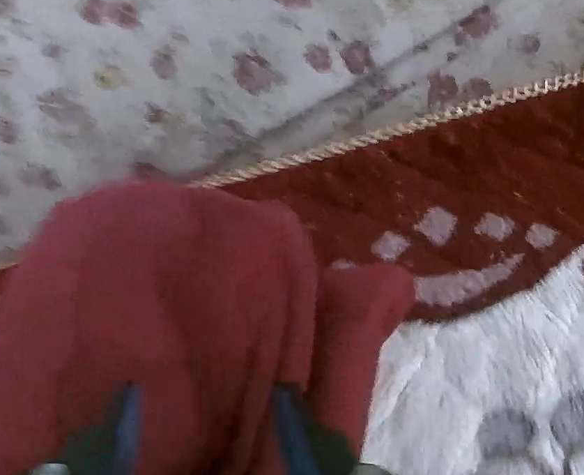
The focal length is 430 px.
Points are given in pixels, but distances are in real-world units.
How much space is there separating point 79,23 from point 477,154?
281 millimetres

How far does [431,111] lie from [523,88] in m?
0.067

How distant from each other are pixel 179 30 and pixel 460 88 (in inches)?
7.17

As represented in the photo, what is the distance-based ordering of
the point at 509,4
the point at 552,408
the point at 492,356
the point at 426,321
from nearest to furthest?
the point at 552,408 → the point at 492,356 → the point at 426,321 → the point at 509,4

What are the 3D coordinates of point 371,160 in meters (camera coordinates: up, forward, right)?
(0.049, 0.267, 0.052)

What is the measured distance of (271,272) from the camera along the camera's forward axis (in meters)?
0.160

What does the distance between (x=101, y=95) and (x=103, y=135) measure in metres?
0.032

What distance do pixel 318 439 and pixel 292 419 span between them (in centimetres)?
1.1

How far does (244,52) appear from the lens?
9.92 inches

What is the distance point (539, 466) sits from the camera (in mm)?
126

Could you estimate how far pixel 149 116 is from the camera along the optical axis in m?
0.279

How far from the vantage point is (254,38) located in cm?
24.7

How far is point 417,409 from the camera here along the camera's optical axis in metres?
0.161

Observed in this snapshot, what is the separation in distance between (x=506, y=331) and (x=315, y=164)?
0.163 metres

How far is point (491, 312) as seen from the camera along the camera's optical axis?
0.582 ft

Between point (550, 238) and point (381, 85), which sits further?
point (381, 85)

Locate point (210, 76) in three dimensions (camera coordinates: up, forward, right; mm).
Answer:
(106, 262, -49)

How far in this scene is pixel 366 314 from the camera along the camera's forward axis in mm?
162

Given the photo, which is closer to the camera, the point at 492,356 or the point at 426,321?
the point at 492,356

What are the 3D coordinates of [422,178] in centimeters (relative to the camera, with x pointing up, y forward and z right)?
(3.6, 24.6, 7.9)

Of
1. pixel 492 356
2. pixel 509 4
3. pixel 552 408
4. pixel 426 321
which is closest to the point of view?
pixel 552 408

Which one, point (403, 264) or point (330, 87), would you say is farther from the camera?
point (330, 87)

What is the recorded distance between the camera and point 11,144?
302 mm
